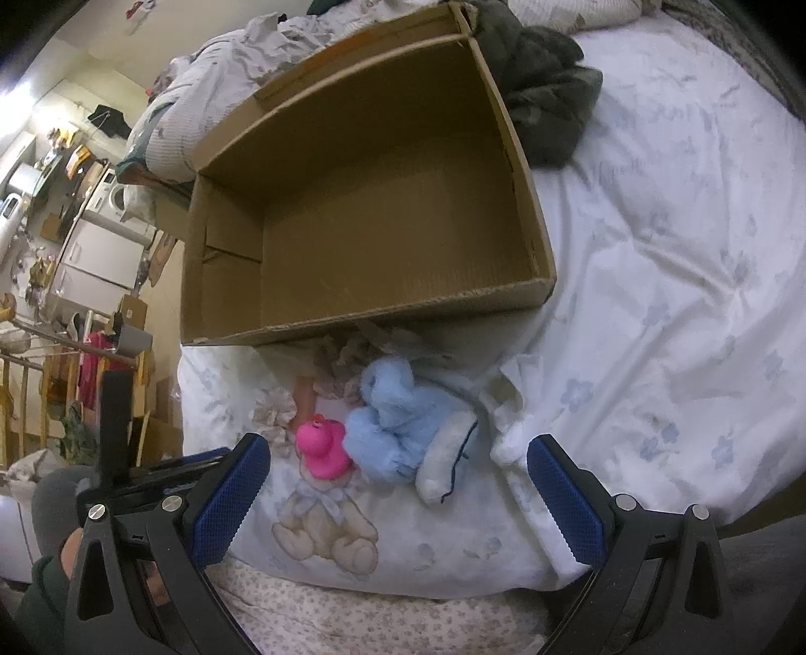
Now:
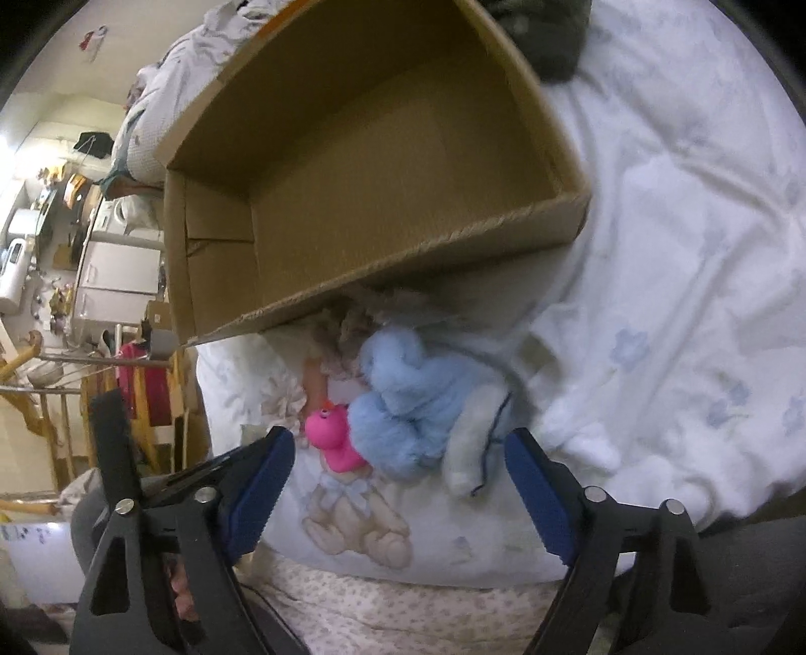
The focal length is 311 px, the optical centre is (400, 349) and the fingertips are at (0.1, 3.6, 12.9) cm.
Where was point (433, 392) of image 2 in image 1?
[420, 412]
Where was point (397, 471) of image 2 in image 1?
[382, 475]
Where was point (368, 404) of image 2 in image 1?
[363, 417]
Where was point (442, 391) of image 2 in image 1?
[426, 412]
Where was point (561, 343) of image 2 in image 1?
[522, 384]
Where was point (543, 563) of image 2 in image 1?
[497, 570]
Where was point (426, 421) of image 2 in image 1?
[408, 436]
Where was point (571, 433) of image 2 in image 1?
[524, 451]
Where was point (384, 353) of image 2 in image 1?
[385, 375]
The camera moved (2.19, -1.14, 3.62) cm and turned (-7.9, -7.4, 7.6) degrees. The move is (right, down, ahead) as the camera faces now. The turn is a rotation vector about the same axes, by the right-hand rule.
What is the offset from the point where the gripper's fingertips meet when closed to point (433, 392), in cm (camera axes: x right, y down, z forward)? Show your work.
Same point in image 1: (420, 412)
Lens distortion: small
Corrected for the turn = (420, 412) rotated by (7.9, 7.4, -7.6) degrees = (466, 363)
Parallax in x = 466 - 433 = 33 px
Pixels from centre = 466 - 400 = 66 px
Depth = (focal length * move right - pixels from centre * move ahead) / parallax = (311 * 2.19 - 66 * 3.62) / 33 = (681.09 - 238.92) / 33 = 442.17 / 33 = 13.4 cm
Right of the camera = (x - centre x) * depth / focal length = (433 - 400) * 13.4 / 311 = 1.4 cm
Down from the camera = (y - centre y) * depth / focal length = (392 - 349) * 13.4 / 311 = 1.9 cm
From the fingertips = (right, down, depth) - fingertips = (1.4, 1.9, 13.4) - (0.1, 3.6, 12.9) = (1.3, -1.7, 0.5) cm
Would closing now pinch that exact spot? maybe
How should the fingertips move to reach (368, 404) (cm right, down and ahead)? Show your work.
Same point in image 1: (363, 417)
Lens distortion: small
Corrected for the turn = (363, 417) rotated by (7.9, 7.4, -7.6) degrees = (410, 374)
Parallax in x = 410 - 368 = 42 px
Pixels from centre = 410 - 400 = 10 px
Depth = (focal length * move right - pixels from centre * move ahead) / parallax = (311 * 2.19 - 10 * 3.62) / 42 = (681.09 - 36.2) / 42 = 644.89 / 42 = 15.4 cm
Right of the camera = (x - centre x) * depth / focal length = (368 - 400) * 15.4 / 311 = -1.6 cm
Down from the camera = (y - centre y) * depth / focal length = (404 - 349) * 15.4 / 311 = 2.7 cm
From the fingertips = (right, down, depth) - fingertips = (-1.6, 2.7, 15.4) - (0.1, 3.6, 12.9) = (-1.7, -0.9, 2.5) cm
Would closing now pinch that exact spot? no
